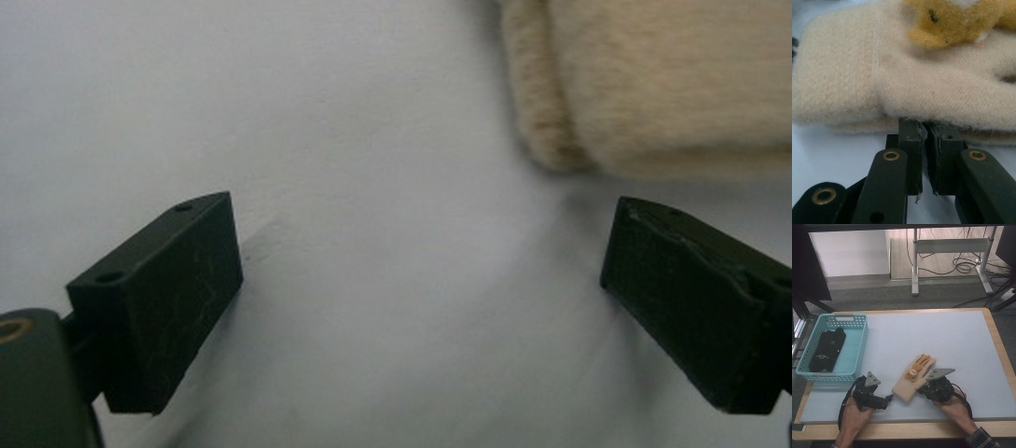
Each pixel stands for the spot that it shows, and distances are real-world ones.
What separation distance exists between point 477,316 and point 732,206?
3.18 inches

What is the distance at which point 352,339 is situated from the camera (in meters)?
0.095

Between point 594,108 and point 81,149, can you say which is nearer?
point 594,108

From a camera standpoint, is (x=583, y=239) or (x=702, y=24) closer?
(x=702, y=24)

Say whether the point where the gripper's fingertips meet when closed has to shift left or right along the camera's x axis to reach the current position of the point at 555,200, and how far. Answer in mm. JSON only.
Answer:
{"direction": "right", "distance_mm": 34}

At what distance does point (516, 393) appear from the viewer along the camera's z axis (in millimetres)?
91

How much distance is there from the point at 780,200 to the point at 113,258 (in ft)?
0.530

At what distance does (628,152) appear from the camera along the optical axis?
8.6 cm

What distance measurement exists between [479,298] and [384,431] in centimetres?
3.7

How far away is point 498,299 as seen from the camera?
0.099 metres

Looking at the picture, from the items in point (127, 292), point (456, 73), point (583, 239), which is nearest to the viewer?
point (127, 292)

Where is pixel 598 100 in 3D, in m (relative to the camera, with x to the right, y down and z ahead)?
(0.044, -0.027, 0.088)

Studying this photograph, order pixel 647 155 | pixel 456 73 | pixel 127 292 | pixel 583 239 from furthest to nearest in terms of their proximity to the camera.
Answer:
pixel 456 73
pixel 583 239
pixel 647 155
pixel 127 292

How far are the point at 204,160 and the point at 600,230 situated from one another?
0.361 ft

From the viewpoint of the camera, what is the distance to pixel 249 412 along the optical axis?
0.088 meters

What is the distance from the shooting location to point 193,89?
124 mm

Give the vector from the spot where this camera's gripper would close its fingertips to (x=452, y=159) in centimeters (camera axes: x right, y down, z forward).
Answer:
(0.6, -2.0, 0.4)

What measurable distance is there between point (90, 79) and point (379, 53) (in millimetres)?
90

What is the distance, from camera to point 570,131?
10.2cm

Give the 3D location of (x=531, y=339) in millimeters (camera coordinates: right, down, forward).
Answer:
(32, 27, 96)

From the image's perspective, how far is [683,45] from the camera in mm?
86

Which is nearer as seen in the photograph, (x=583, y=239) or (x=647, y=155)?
(x=647, y=155)

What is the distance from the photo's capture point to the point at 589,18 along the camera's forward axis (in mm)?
92

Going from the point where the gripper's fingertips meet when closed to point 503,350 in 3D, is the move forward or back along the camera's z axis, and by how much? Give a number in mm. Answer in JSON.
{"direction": "back", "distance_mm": 17}

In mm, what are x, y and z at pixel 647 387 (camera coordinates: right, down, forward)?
(57, 37, 92)

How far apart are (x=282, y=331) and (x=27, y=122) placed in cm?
10.1

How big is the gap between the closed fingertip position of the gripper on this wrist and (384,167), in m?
0.023
